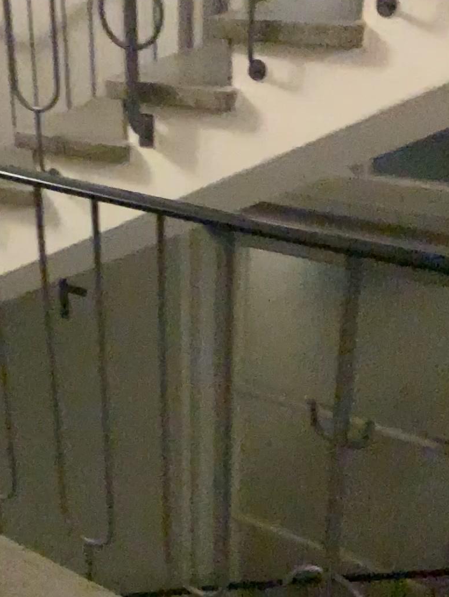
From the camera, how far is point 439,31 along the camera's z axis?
200cm

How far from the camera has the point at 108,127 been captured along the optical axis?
2651mm

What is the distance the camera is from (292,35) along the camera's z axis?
2115mm

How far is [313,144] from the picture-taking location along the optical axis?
225cm

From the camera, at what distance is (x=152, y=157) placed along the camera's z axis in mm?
2377

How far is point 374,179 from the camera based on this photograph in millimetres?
4273

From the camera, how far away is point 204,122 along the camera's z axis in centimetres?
231

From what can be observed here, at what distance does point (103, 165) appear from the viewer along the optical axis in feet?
8.07

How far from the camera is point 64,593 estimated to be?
1990 millimetres
